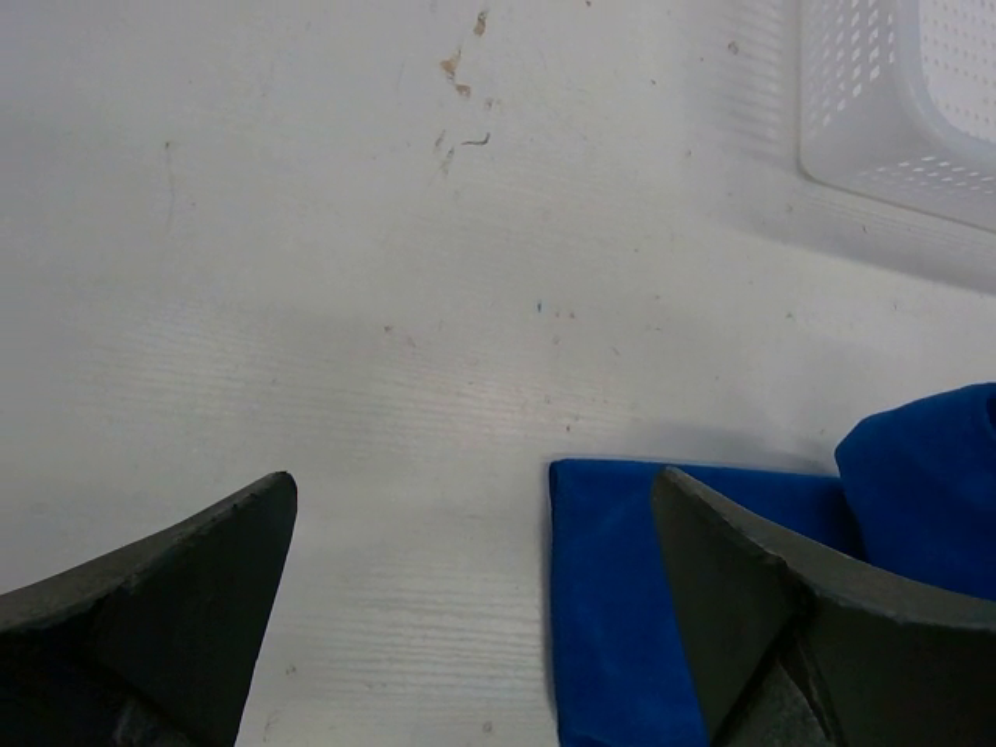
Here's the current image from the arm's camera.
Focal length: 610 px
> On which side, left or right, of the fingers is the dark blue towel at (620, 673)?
right
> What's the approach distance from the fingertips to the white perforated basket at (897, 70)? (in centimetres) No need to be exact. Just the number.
20
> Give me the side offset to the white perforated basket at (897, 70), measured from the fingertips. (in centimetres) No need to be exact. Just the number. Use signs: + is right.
+19
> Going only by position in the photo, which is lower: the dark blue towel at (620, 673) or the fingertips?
the dark blue towel at (620, 673)
